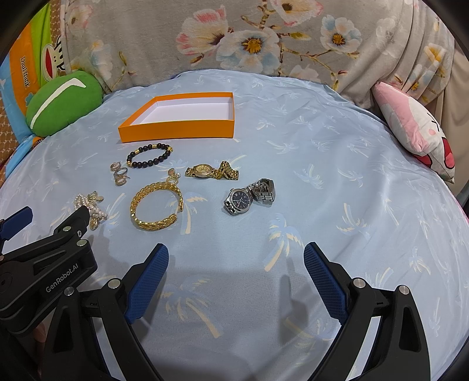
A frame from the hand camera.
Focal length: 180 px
Q1. Could you estimate how far the orange box at (193, 114) is from the camera? Give it in centimeters. Just the number.
A1. 36.5

Q2. Give your best guess for how wide the silver watch at (238, 201) is. Give it in centimeters. Just the number.
A2. 2.4

Q3. How far off is the silver watch at (238, 201) from whoever took this picture? Give it in centimeters. Just the number.
A3. 17.8

